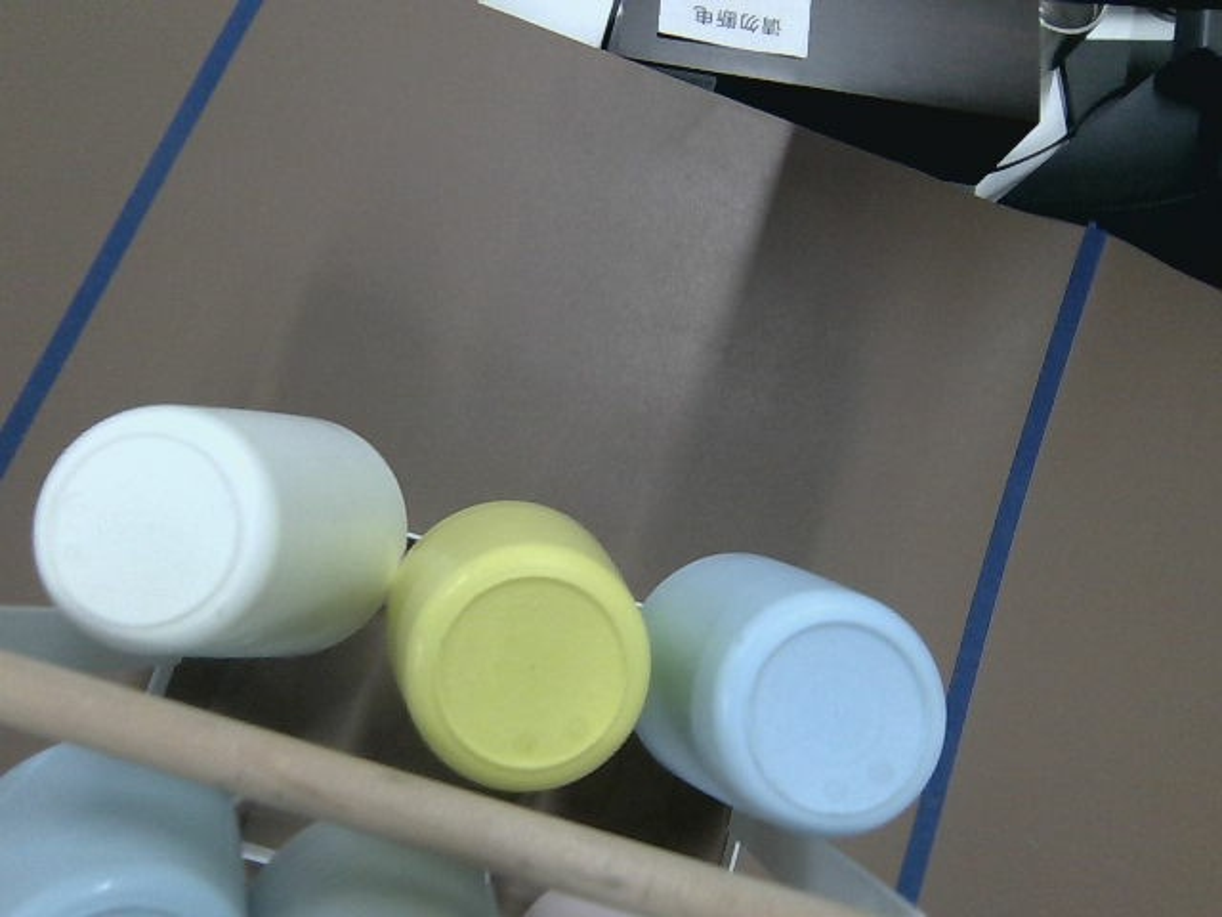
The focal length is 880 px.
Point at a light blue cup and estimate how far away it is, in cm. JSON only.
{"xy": [333, 870], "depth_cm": 23.1}
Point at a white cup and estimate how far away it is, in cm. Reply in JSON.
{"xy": [201, 530], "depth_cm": 20.1}
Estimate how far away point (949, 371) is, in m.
0.398
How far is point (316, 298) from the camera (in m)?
0.377
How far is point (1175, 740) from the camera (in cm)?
37.5
